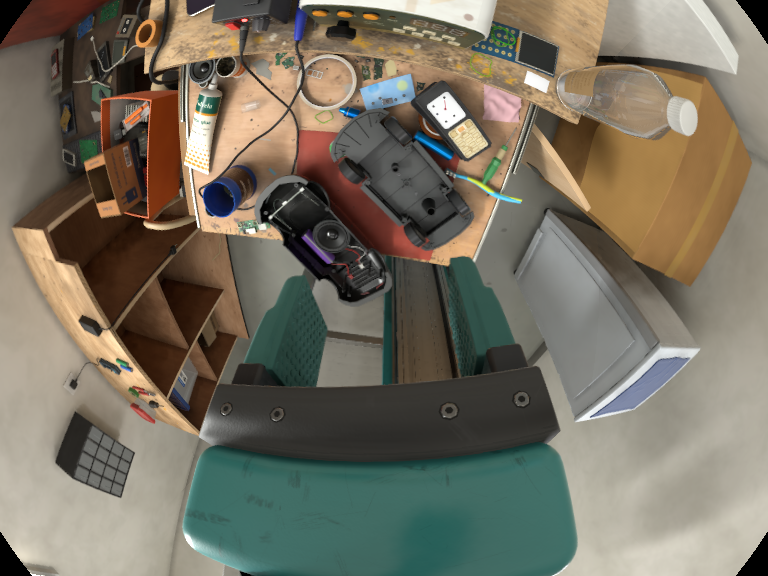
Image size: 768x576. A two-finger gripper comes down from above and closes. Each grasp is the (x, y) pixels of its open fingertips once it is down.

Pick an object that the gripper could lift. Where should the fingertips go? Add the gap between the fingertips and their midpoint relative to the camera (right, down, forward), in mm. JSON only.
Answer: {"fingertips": [[479, 196], [497, 176]], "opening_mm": 43, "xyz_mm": [156, -151, 369]}

